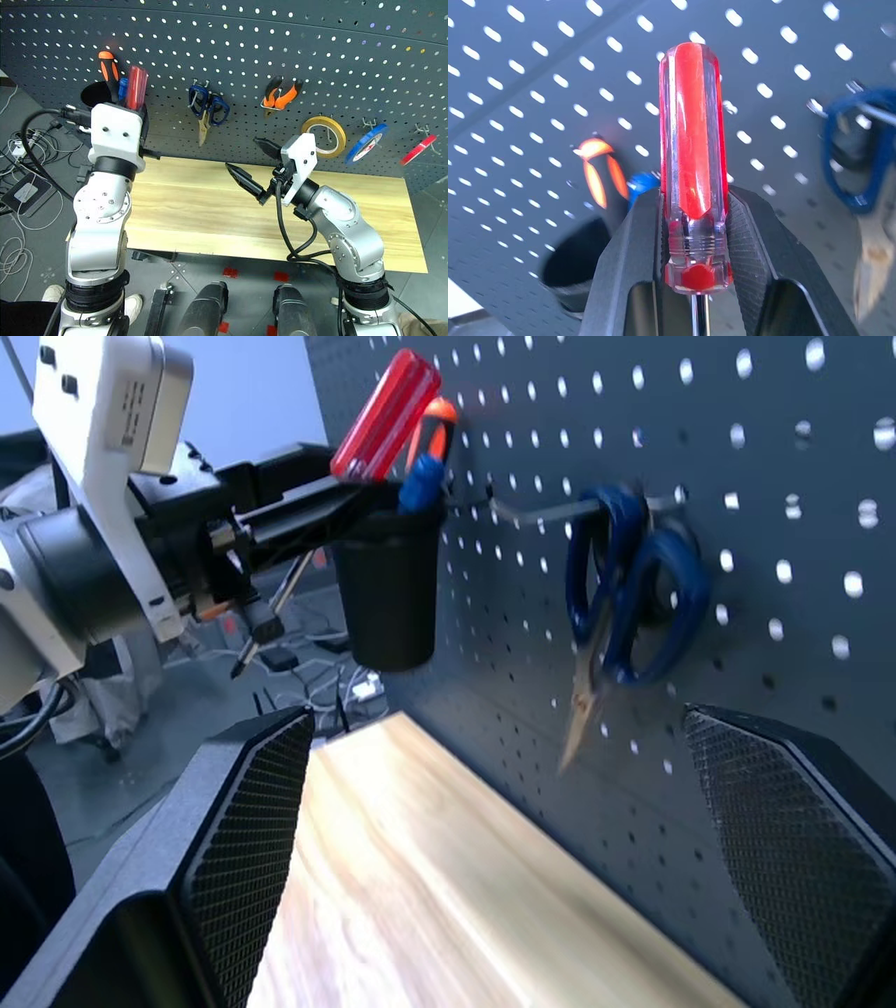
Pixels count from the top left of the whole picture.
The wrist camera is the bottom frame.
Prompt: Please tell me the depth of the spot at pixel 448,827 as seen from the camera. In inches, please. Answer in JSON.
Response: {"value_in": 18.5}

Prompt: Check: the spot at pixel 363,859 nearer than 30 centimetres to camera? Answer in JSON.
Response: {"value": false}

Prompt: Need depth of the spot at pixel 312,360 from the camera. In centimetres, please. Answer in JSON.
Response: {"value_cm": 49.0}

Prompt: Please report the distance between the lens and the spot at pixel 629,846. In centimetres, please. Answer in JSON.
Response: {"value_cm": 34.0}

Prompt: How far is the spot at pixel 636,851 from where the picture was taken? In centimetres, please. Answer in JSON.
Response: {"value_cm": 33.6}

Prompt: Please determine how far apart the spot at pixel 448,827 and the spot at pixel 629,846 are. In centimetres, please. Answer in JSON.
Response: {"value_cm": 17.1}

